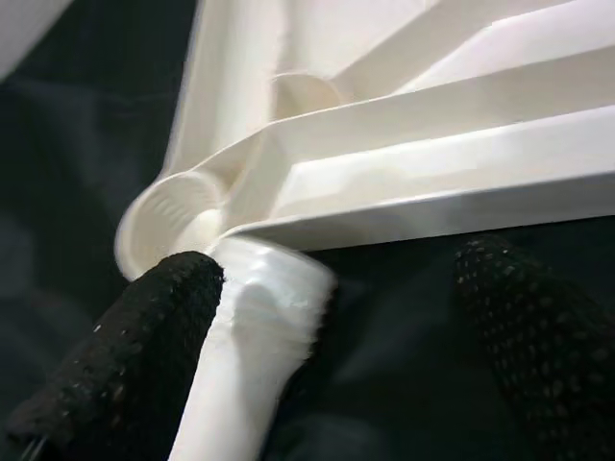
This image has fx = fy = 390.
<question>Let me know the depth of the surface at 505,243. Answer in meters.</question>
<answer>0.091</answer>
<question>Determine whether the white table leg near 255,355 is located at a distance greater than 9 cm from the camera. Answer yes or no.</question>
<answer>yes</answer>
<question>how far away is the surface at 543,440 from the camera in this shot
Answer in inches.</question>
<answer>2.7</answer>
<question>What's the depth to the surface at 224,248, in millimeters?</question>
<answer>149</answer>
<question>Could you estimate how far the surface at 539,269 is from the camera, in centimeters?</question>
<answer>7.7</answer>
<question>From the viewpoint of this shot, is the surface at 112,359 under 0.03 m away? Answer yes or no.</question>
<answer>no</answer>
